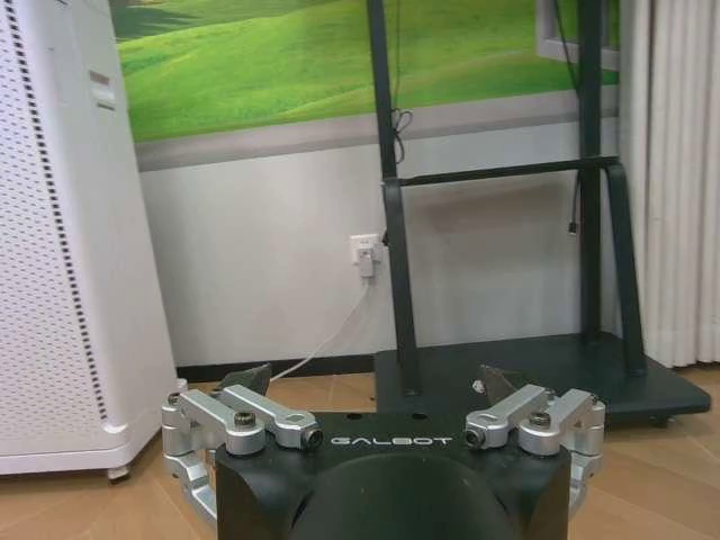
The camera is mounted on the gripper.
For point (597, 81) and point (311, 198), whose distance to the camera is larger? It would be point (311, 198).
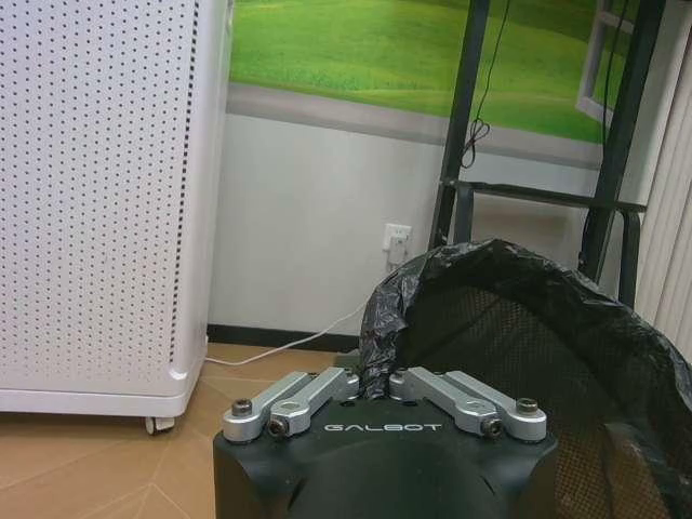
For point (344, 319) and the trash bin at (519, 346), whose distance to the camera is larger? It would be point (344, 319).
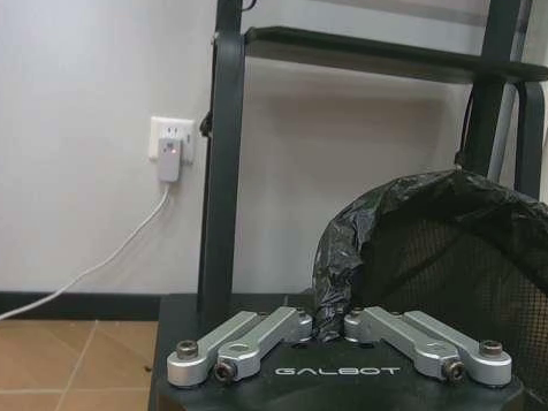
For the bin at (529, 297) and point (99, 233), whose distance to the camera is larger? It would be point (99, 233).
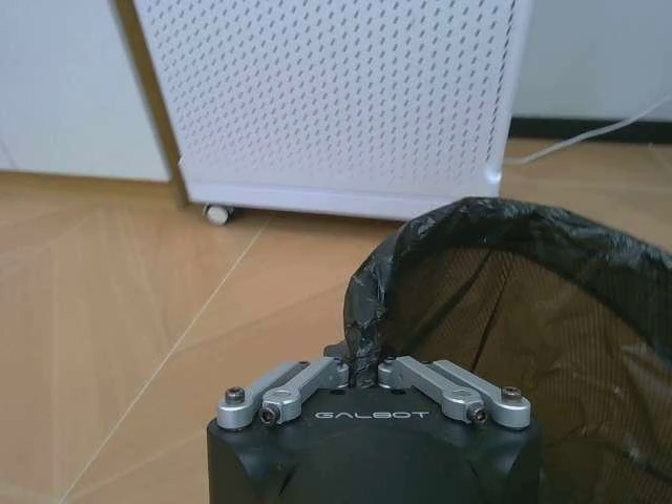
For point (56, 59) and point (25, 484), whose distance to the camera is larger? It would be point (56, 59).
